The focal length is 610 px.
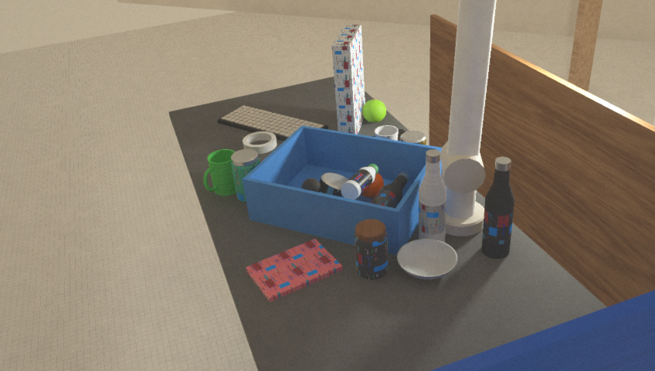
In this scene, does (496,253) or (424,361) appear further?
(496,253)

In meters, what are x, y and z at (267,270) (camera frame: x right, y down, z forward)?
(-0.131, 0.187, 1.342)

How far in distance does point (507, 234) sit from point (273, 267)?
0.51 metres

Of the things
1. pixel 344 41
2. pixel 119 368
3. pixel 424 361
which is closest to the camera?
pixel 424 361

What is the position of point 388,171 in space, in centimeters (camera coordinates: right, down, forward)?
(16.3, -3.8, 162.5)

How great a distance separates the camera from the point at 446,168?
52.15 inches

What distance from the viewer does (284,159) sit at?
161.9 cm

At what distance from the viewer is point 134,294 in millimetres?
2466

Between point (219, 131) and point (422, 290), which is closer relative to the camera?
point (422, 290)

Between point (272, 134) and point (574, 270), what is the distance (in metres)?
1.01

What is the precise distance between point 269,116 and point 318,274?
32.24 inches

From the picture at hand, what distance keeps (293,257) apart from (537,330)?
0.53 meters

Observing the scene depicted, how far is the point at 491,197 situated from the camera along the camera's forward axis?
49.92 inches

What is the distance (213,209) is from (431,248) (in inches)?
22.80

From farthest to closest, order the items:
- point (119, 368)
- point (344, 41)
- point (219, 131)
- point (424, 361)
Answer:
point (119, 368), point (219, 131), point (344, 41), point (424, 361)

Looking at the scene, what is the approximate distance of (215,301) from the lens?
2389 mm

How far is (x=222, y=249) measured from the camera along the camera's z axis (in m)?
1.44

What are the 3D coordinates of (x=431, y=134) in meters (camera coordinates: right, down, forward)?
(0.437, -0.216, 2.571)

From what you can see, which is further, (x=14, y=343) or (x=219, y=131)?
(x=14, y=343)

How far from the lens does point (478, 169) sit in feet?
4.33

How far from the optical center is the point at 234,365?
2106mm

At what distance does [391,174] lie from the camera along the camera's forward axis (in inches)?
64.04

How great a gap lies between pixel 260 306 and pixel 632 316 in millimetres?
747
